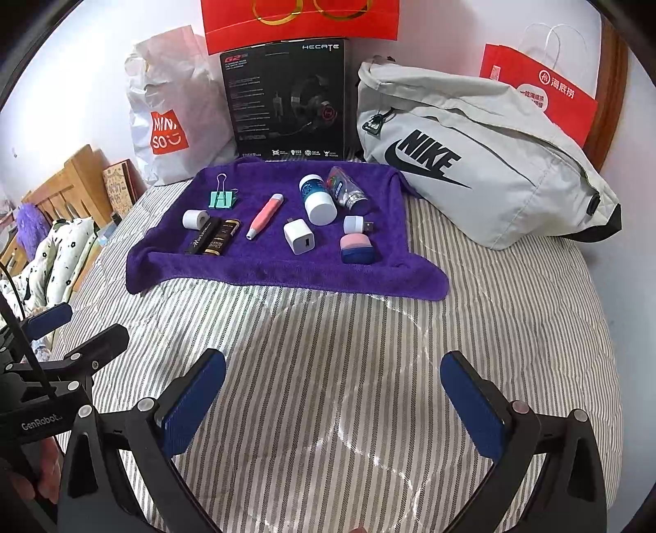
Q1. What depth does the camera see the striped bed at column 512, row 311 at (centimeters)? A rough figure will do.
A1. about 24 cm

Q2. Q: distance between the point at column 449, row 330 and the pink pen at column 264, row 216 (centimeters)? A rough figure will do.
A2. about 26 cm

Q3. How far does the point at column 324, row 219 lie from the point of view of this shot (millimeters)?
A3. about 306 mm

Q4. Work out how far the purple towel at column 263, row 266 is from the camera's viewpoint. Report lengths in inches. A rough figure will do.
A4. about 10 in

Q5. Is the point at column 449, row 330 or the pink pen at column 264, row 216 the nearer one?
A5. the point at column 449, row 330

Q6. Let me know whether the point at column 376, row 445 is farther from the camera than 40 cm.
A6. no

